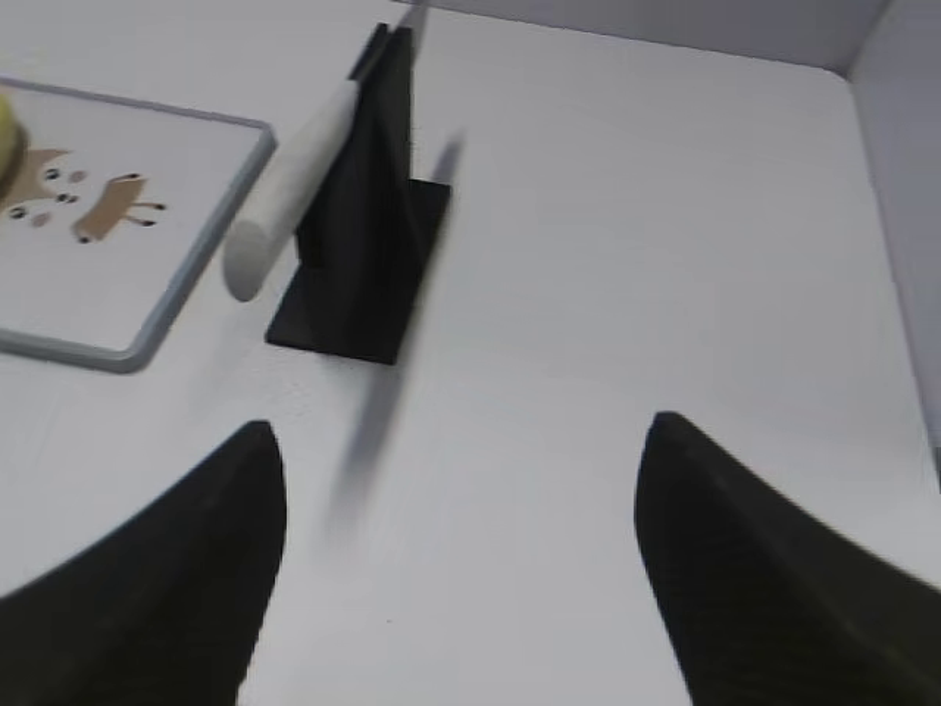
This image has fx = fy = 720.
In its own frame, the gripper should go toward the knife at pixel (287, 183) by 0.070 m left and 0.004 m up.
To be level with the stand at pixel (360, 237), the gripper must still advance 0.287 m.
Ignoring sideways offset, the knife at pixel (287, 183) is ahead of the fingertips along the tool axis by 0.196 m.
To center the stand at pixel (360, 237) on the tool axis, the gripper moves 0.053 m left and 0.048 m down.
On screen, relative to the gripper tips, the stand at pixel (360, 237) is higher.
